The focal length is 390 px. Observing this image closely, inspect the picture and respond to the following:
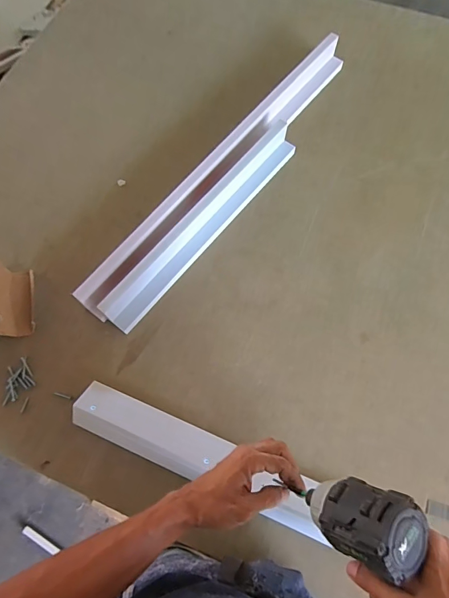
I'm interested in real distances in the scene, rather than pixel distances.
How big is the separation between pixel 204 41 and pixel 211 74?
0.315 ft

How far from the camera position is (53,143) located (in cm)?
76.3

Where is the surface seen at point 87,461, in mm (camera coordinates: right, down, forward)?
(-209, 248, 599)

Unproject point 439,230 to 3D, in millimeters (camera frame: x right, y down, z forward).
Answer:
(396, -127, 725)

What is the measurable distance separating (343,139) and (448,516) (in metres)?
0.685

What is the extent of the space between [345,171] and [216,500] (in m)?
0.636

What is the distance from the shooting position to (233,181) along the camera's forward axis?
2.336ft

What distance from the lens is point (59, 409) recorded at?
2.090 feet

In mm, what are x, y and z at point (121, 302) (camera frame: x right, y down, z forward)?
(-169, 6, 646)

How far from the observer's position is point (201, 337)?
66.7 cm

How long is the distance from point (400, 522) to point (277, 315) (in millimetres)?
385

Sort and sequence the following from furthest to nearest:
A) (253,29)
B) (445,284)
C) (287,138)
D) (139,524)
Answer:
(253,29)
(287,138)
(445,284)
(139,524)

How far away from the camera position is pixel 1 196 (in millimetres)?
739

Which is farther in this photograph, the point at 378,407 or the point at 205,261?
the point at 205,261

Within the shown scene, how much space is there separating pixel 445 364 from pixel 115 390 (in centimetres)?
53.4

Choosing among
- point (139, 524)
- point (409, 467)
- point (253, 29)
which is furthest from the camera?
point (253, 29)

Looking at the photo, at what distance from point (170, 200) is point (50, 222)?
242 mm

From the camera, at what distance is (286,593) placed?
18.47 inches

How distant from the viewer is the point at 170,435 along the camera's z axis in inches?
22.89

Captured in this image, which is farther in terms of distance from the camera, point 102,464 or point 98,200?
point 98,200

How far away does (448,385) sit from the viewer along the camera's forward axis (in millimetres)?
633

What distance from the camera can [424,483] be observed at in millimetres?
583

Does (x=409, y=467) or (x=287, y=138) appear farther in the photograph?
(x=287, y=138)
